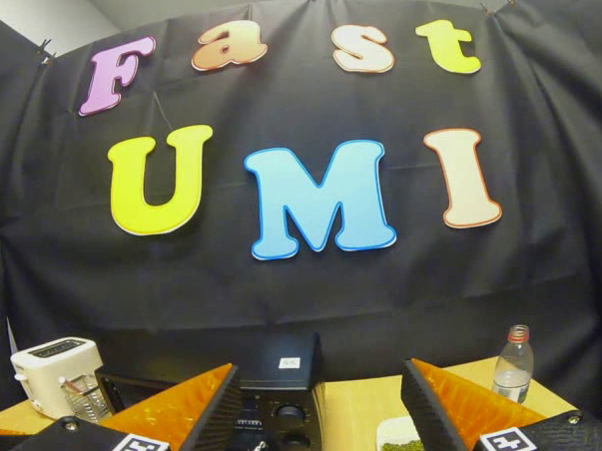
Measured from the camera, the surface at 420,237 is 67 cm away.
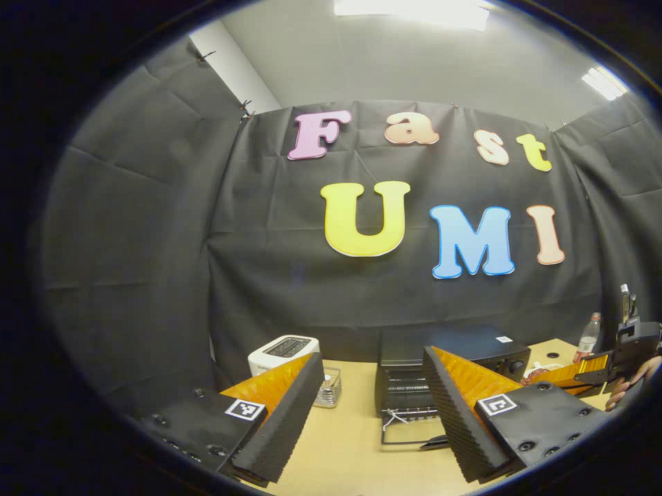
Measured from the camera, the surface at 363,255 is 78 cm away.
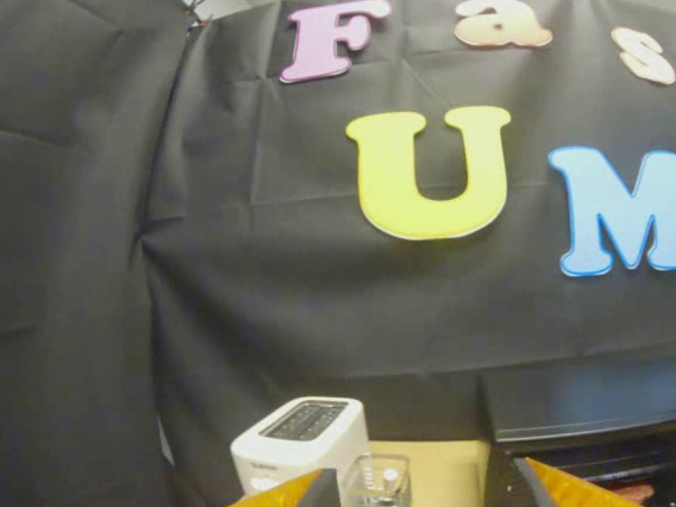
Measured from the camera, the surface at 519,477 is 11 cm away.
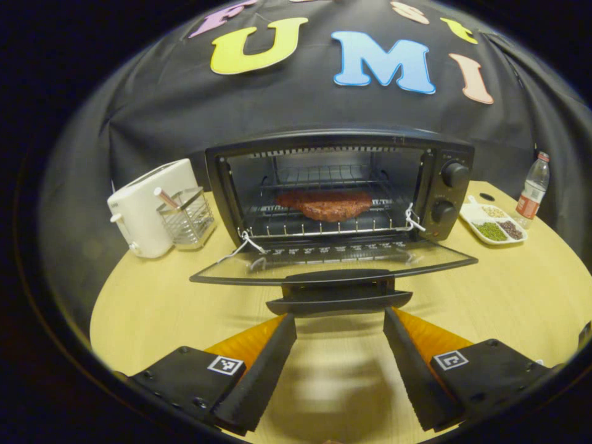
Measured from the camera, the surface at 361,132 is 18 cm away.
